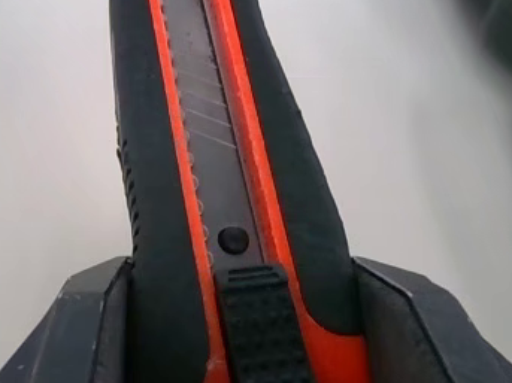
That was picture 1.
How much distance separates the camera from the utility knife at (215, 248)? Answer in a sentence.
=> Along the camera's viewing axis, the utility knife at (215, 248) is 93 millimetres out.
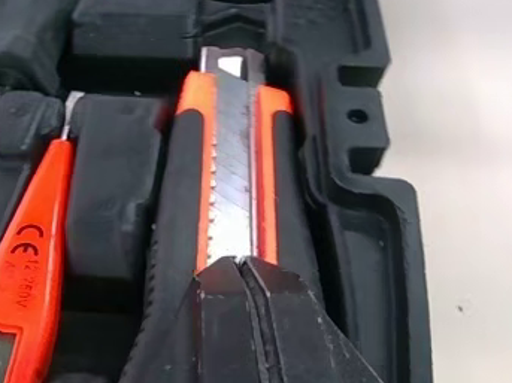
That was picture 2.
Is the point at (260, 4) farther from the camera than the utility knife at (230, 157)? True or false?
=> True
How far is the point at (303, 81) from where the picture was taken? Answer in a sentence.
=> The camera sees the point at (303, 81) at a depth of 151 millimetres.
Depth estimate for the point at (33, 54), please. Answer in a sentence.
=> As far as I can tell, the point at (33, 54) is 152 millimetres from the camera.
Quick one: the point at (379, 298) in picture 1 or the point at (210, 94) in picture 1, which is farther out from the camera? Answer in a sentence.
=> Comparing the point at (379, 298) in picture 1 and the point at (210, 94) in picture 1, the more distant object is the point at (210, 94) in picture 1.
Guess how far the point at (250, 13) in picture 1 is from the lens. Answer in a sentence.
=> Seen from the camera, the point at (250, 13) in picture 1 lies at a depth of 121 millimetres.
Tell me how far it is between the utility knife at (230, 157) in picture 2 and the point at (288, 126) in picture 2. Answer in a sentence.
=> The direct distance between the utility knife at (230, 157) in picture 2 and the point at (288, 126) in picture 2 works out to 20 millimetres.
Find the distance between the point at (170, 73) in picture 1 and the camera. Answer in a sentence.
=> The point at (170, 73) in picture 1 is at a depth of 110 millimetres.
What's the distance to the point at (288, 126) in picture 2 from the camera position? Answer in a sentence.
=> From the lens, the point at (288, 126) in picture 2 is about 144 millimetres away.
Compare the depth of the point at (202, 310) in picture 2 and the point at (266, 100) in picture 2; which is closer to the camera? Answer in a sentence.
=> Comparing the point at (202, 310) in picture 2 and the point at (266, 100) in picture 2, the smaller distance from the camera belongs to the point at (202, 310) in picture 2.
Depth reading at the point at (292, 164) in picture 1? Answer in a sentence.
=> The camera is separated from the point at (292, 164) in picture 1 by 101 millimetres.
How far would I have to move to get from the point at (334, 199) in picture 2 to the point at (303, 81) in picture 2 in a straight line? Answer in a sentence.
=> Between the point at (334, 199) in picture 2 and the point at (303, 81) in picture 2, the distance is 38 millimetres.
